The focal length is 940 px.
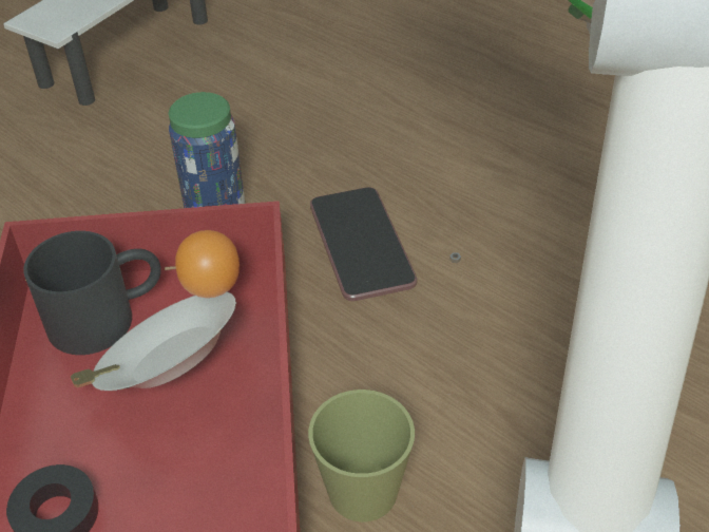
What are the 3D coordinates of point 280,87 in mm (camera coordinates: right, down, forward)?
(-92, -222, 1163)

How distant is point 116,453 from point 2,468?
9.4cm

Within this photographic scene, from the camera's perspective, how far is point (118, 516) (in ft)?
2.406

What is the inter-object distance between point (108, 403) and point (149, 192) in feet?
0.951

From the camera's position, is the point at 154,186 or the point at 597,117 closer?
the point at 154,186

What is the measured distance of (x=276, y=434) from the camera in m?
0.787

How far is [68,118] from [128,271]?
0.294m

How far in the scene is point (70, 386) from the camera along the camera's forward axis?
0.827 meters

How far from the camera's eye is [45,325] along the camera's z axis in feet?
2.760

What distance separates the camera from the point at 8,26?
3.598 feet

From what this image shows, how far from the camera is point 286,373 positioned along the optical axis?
29.19 inches

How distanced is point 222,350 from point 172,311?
0.197 feet

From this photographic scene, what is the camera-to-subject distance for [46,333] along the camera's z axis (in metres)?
0.854

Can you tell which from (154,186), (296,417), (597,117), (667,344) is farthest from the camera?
(597,117)

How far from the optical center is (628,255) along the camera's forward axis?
1.318ft

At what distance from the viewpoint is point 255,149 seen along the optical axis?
107.3 cm

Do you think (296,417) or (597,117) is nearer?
(296,417)

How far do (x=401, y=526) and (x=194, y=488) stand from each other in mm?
168

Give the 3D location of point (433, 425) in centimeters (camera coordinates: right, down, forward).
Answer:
(6.6, 13.5, 79.4)

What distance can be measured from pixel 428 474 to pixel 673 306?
0.390 metres

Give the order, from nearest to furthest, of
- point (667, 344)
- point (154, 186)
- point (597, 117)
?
point (667, 344) < point (154, 186) < point (597, 117)

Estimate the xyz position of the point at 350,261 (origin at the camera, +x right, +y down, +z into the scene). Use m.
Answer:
(-0.004, -0.005, 0.927)
